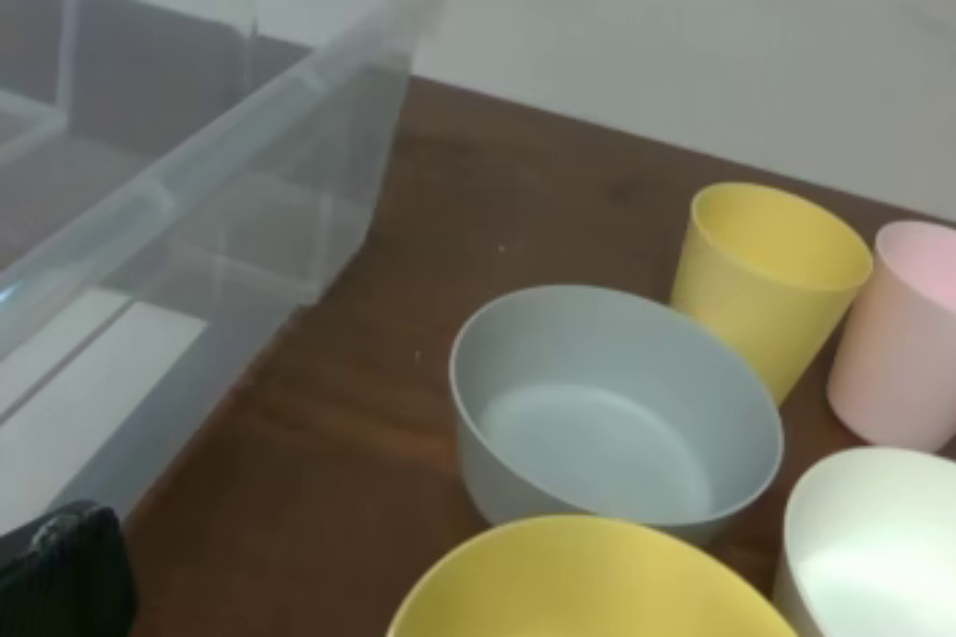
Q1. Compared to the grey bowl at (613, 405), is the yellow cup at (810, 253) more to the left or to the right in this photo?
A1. Right.

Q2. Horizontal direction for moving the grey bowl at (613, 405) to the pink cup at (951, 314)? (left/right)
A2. Right.

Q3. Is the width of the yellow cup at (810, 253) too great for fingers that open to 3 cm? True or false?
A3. True.

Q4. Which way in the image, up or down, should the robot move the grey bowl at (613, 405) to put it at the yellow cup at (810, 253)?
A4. Up.

